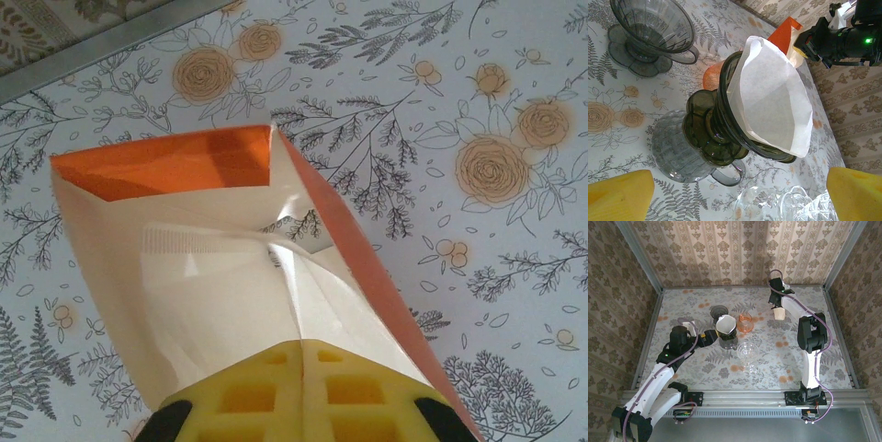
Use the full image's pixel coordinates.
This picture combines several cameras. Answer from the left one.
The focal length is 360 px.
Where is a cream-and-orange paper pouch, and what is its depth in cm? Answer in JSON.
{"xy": [211, 276], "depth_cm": 19.1}
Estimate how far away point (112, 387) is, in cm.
19.1
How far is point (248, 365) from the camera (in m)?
0.08
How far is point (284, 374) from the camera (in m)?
0.07
